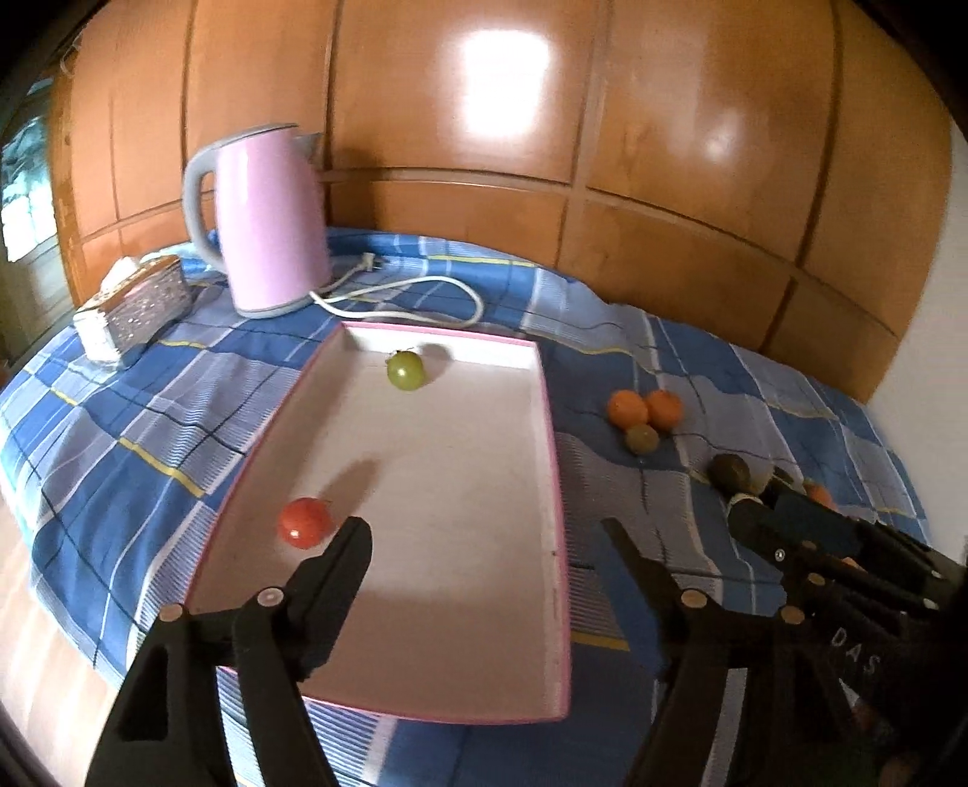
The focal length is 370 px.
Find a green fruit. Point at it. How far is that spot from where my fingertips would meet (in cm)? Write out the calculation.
Where the fingertips would meet: pixel (479, 519), depth ~ 13.1 cm
Green fruit: pixel (405, 367), depth ~ 29.2 cm
Forward = object depth - fingertip depth = 29.2 - 13.1 = 16.1 cm
Right of the fingertips ~ -6.0 cm
Down from the fingertips ~ -7.8 cm
Total distance = sqrt(forward**2 + right**2 + down**2) = sqrt(16.1**2 + (-6.0)**2 + (-7.8)**2) = 18.9 cm
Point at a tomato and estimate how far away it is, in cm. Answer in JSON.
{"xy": [307, 523], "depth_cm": 18.5}
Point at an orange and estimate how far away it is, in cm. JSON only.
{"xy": [627, 411], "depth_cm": 30.0}
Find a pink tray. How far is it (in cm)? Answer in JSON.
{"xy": [455, 629], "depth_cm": 17.1}
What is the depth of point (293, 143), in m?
0.294
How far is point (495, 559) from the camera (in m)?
0.205
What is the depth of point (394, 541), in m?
0.206
